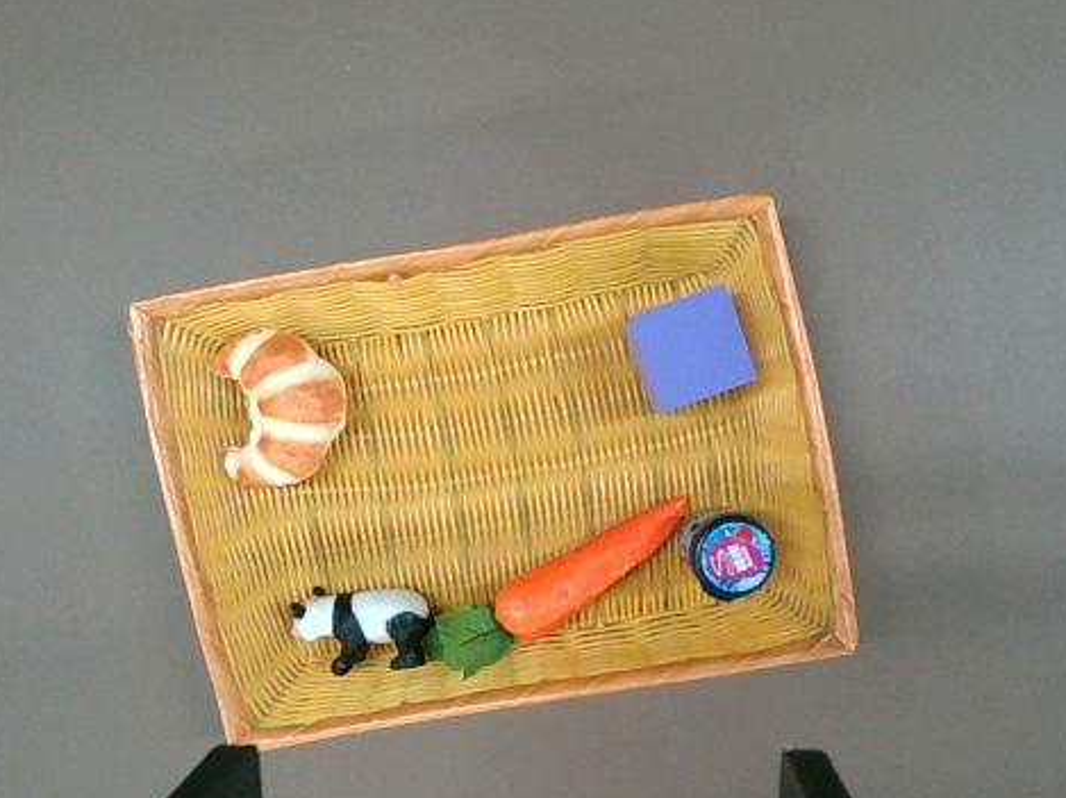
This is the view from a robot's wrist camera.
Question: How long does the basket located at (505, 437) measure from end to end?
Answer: Roughly 39.7 centimeters

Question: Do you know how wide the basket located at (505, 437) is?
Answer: Roughly 27.9 centimeters

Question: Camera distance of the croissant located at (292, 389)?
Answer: Roughly 53.8 centimeters

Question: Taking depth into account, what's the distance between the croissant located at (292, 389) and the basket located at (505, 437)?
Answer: Roughly 13.9 centimeters

